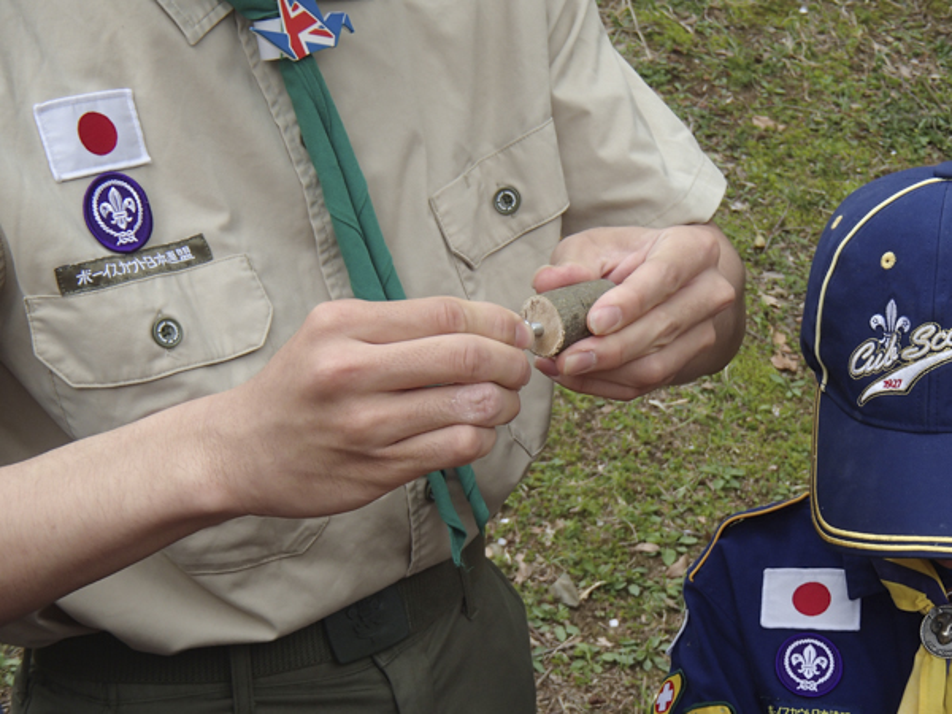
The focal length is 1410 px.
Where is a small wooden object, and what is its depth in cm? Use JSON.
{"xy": [562, 314], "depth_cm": 77.8}
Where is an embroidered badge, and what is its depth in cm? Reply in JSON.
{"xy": [132, 265], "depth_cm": 74.7}
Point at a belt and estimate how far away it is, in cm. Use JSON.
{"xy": [283, 651], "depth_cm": 81.9}
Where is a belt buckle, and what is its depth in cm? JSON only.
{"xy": [367, 625], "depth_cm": 83.4}
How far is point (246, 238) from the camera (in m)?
0.77
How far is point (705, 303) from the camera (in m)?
0.83
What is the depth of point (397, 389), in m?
0.68
